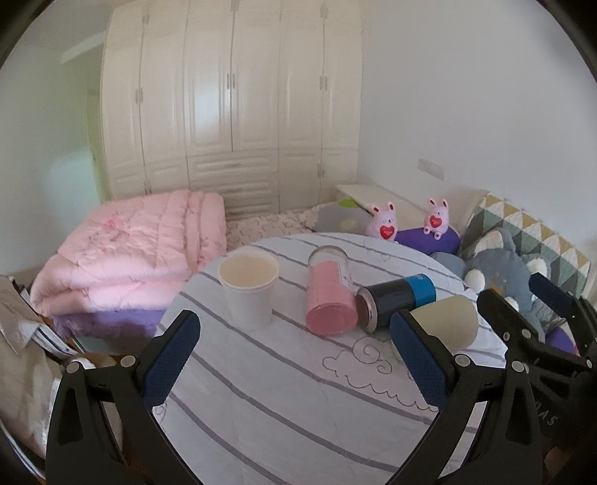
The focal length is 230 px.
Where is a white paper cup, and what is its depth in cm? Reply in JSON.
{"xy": [247, 275], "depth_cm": 25.9}
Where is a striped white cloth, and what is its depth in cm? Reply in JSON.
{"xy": [280, 403], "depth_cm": 20.2}
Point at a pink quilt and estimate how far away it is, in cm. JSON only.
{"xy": [135, 251], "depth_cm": 73.3}
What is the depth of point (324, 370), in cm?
24.2
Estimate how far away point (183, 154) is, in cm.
164.6
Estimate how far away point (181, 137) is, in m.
1.580
